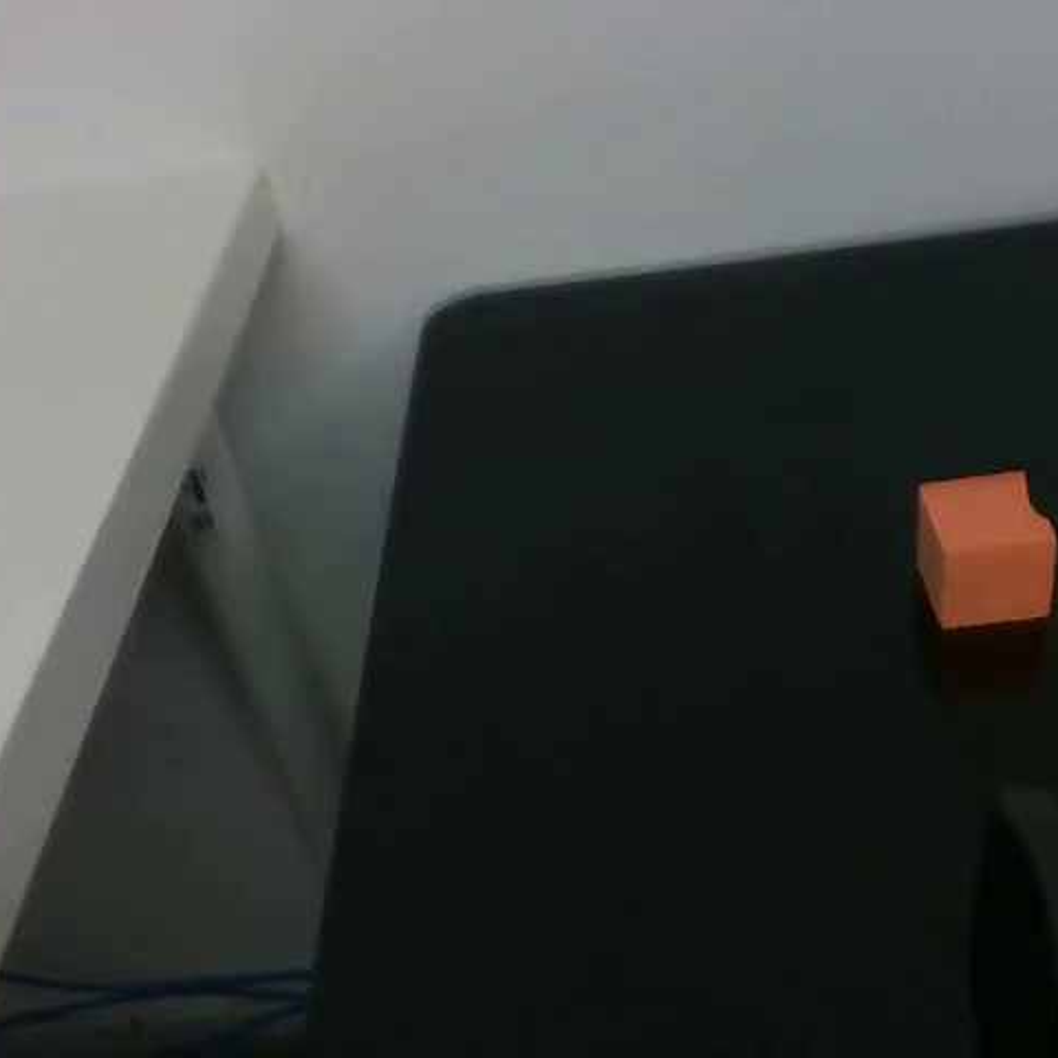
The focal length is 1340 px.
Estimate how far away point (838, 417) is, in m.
0.554
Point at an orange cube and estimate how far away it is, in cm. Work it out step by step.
Pixel: (984, 545)
Edge pixels: (978, 476), (995, 623)
Span in pixels = sqrt((995 - 978)^2 + (623 - 476)^2) = 148 px
Physical span ≈ 5.0 cm
Depth = focal length * physical span / span in pixels = 1340 * 5.0 / 148 = 45.3 cm
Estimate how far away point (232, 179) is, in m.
0.645
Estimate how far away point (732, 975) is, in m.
0.363
